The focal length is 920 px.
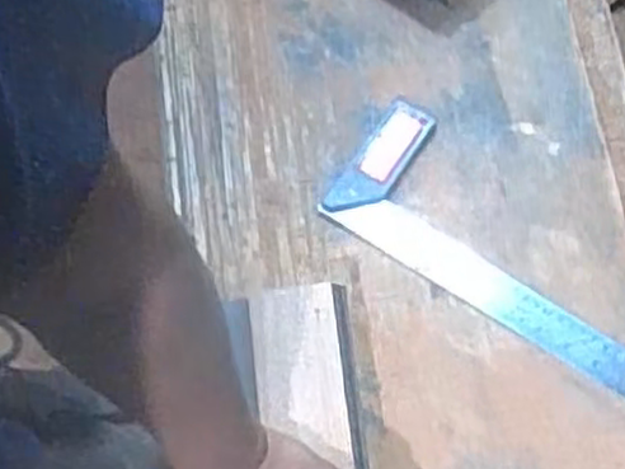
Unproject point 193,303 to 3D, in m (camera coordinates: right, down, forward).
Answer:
(-0.055, 0.032, 0.440)

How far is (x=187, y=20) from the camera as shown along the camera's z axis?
2.794 ft

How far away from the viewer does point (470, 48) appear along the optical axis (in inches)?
31.85

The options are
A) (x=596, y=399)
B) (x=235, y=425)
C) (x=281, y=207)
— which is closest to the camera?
(x=235, y=425)

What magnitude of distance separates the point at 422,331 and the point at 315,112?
8.40 inches

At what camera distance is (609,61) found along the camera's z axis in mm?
826

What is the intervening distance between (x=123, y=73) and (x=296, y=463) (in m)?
0.272

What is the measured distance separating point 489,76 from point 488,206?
0.393 ft

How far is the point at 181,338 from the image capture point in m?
0.442

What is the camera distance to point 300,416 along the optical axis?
64.3 cm

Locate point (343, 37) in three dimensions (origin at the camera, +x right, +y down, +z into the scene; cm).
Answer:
(2.9, -17.6, 82.5)

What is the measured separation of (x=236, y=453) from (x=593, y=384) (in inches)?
11.70

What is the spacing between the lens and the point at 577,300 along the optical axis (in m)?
0.720

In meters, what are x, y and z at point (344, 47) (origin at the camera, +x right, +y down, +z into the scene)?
(0.030, -0.167, 0.823)

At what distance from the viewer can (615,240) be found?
74.2 cm

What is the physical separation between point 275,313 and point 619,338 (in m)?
0.274

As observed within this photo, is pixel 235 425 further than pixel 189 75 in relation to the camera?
No

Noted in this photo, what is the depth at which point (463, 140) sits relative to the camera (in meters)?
0.779

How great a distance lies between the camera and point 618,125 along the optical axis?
792 mm

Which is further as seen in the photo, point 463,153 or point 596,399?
point 463,153

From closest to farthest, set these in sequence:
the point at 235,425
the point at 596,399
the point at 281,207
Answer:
1. the point at 235,425
2. the point at 596,399
3. the point at 281,207

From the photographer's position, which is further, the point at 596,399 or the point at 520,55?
the point at 520,55

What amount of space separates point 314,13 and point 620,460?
465 millimetres
